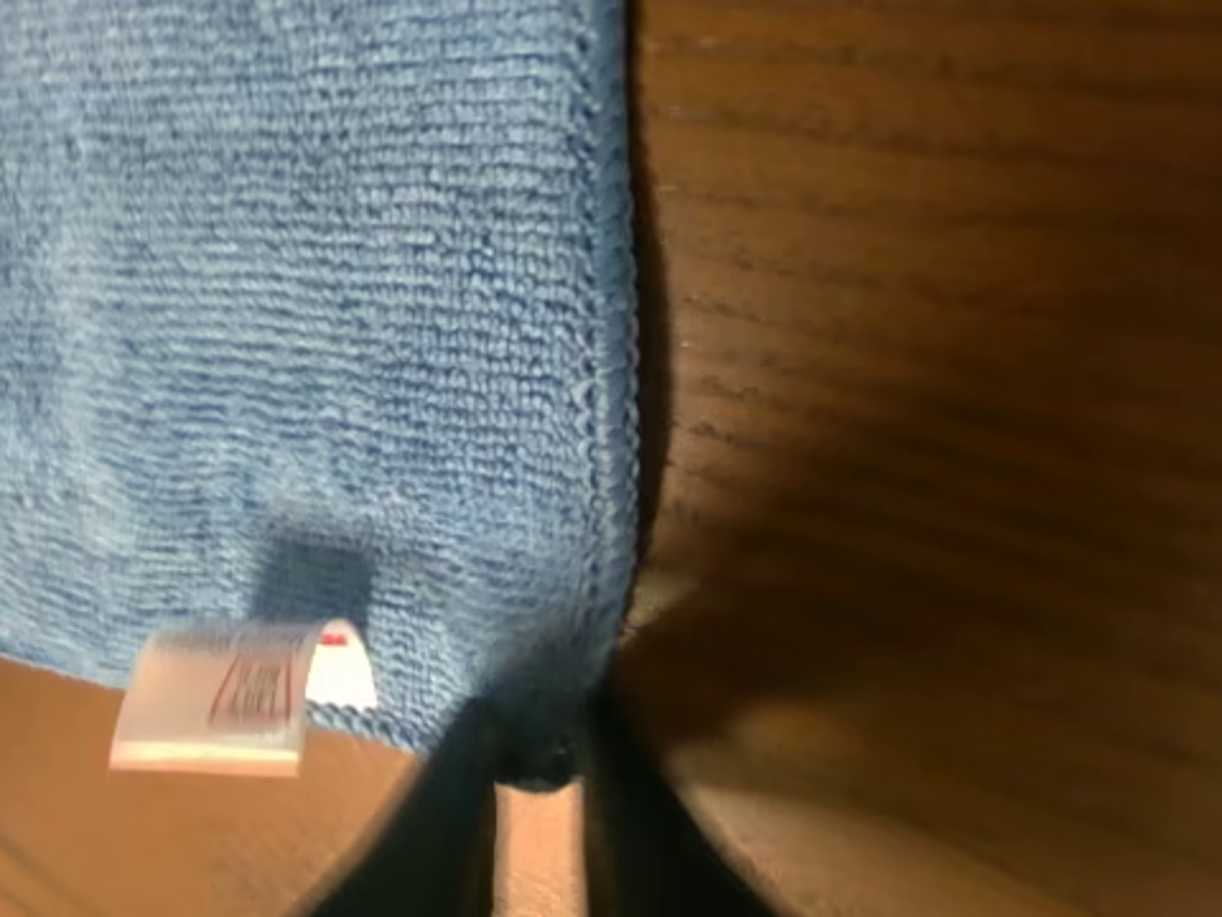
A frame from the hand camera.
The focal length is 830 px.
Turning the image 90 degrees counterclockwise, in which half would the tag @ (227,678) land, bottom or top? bottom
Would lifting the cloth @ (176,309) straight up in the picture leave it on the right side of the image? no
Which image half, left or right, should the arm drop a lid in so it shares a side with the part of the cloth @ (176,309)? left
